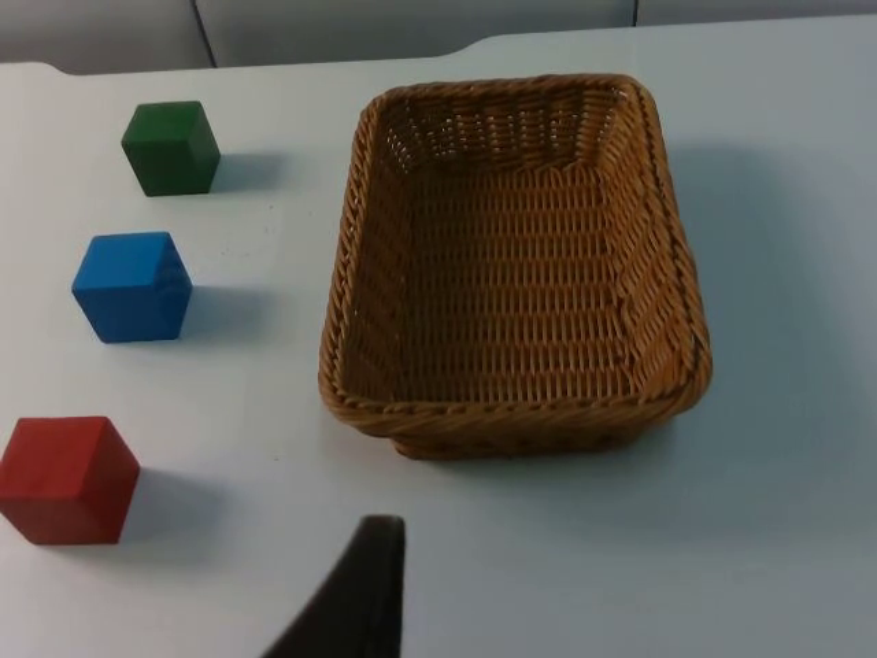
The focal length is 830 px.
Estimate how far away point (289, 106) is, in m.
0.710
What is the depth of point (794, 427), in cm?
45.6
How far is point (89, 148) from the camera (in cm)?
69.5
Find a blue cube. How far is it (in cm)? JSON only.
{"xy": [132, 285], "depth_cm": 50.7}
